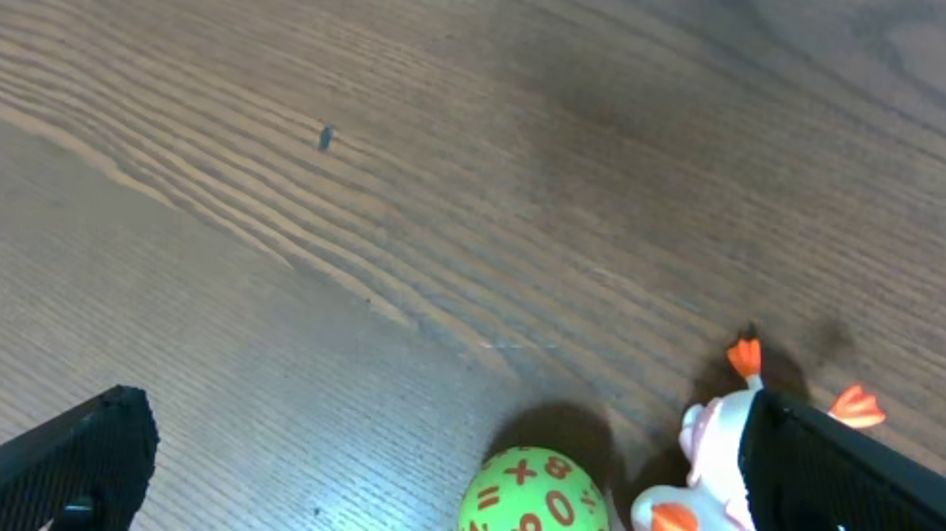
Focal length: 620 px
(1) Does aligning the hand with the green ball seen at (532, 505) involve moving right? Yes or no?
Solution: yes
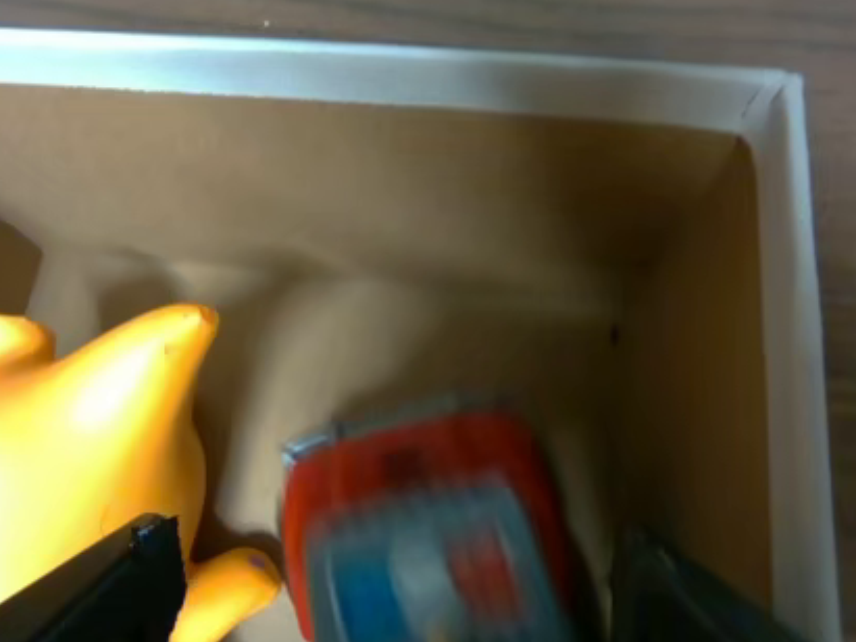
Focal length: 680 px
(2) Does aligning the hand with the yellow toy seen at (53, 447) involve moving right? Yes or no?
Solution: no
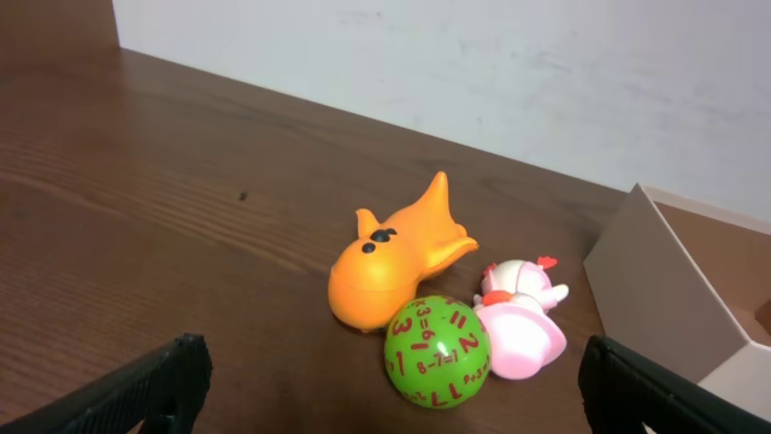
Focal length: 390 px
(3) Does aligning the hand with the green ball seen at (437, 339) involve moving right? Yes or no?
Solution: yes
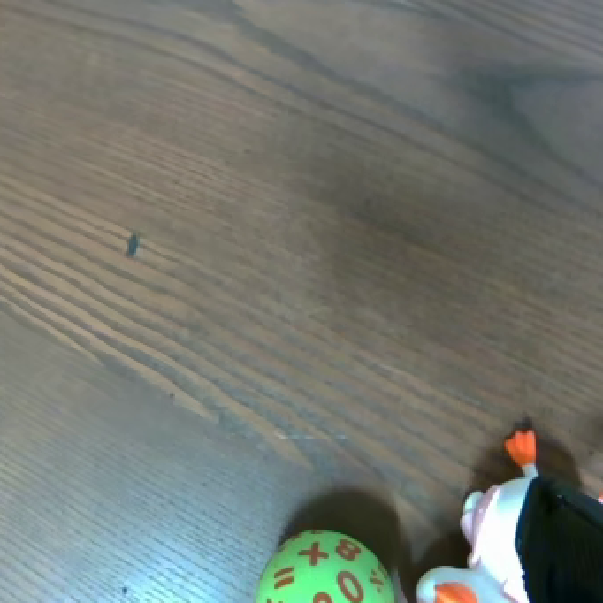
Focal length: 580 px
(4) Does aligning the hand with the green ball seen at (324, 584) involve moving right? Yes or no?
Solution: yes
